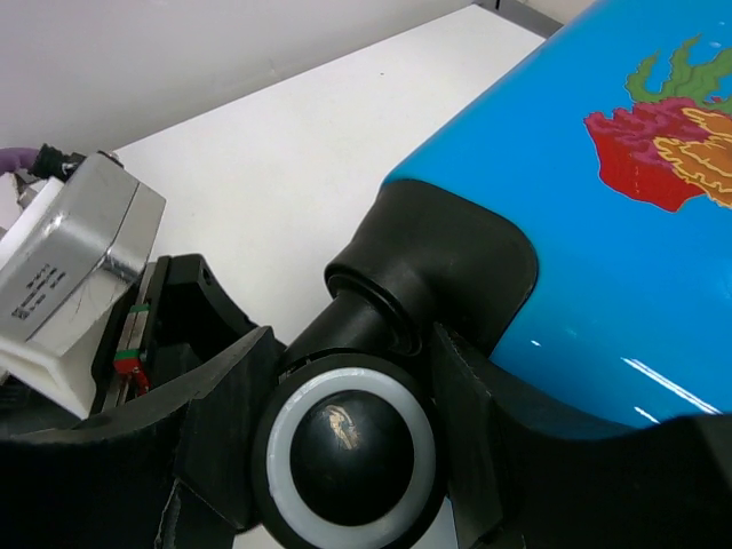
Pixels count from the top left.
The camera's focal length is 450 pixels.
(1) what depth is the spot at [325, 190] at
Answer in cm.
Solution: Around 48.6 centimetres.
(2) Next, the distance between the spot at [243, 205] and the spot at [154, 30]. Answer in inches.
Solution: Somewhere around 10.1 inches.
